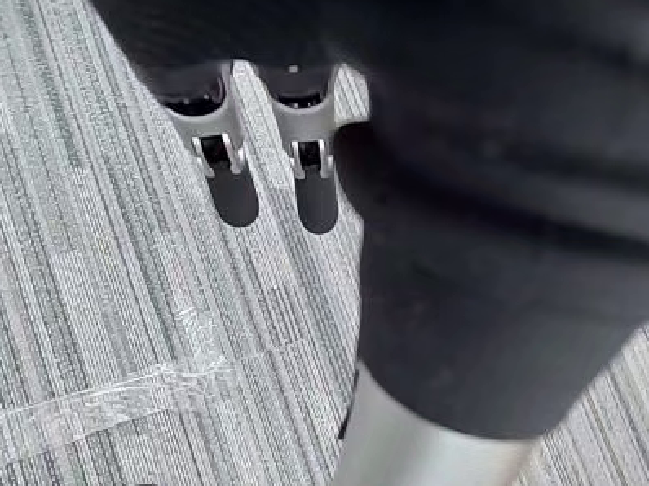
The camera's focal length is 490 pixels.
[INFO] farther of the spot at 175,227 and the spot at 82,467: the spot at 175,227
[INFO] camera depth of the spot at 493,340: 5.1 cm
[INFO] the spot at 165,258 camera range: 63.1 cm
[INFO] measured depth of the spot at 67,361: 55.8 cm
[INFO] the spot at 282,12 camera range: 6.0 cm
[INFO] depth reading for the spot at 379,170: 5.5 cm
